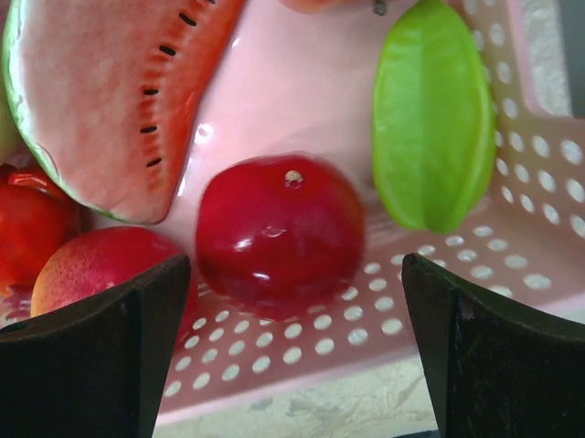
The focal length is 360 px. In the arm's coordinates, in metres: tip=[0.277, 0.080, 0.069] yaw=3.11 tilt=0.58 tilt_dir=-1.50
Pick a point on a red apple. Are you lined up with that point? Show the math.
Red apple: pixel (279, 233)
Where the gripper would land: (295, 261)
Offset right in the picture ≈ -0.006 m
Offset up in the picture ≈ 0.016 m
Picture right, in the arm's axes = (cos(yaw), sin(yaw)) = (cos(3.11), sin(3.11)) = (-1.000, 0.032)
Picture up, in the arm's axes = (-sin(yaw), cos(yaw)) = (-0.032, -1.000)
Move = offset right · picture right + offset up · picture up = -0.006 · (-1.000, 0.032) + 0.016 · (-0.032, -1.000) = (0.005, -0.016) m
Target = tip + move = (0.277, 0.080) + (0.005, -0.016) = (0.282, 0.064) m
Distance to move = √(0.005² + (-0.016)²) = 0.017 m
Lined up (within 0.02 m)? 0.017 < 0.02, so yes
